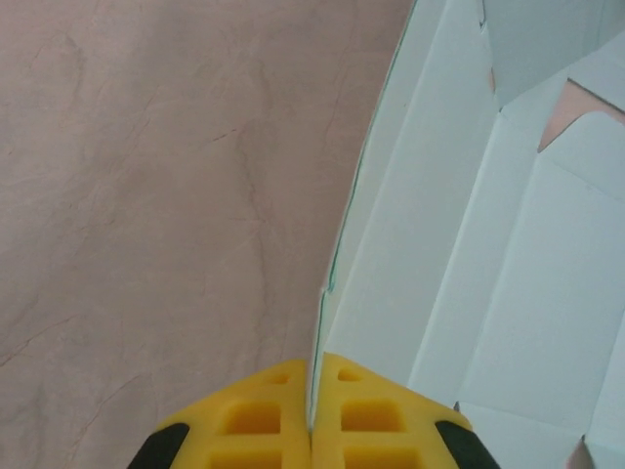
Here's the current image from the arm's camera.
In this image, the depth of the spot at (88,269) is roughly 24 cm.
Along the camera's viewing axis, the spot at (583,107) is 29 cm out.
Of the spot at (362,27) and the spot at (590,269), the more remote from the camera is the spot at (362,27).
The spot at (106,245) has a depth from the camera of 24 cm.
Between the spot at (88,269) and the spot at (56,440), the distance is 10 cm.
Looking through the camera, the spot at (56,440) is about 21 cm away.
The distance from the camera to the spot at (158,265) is 24 cm.
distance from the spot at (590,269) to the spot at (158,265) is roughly 28 cm
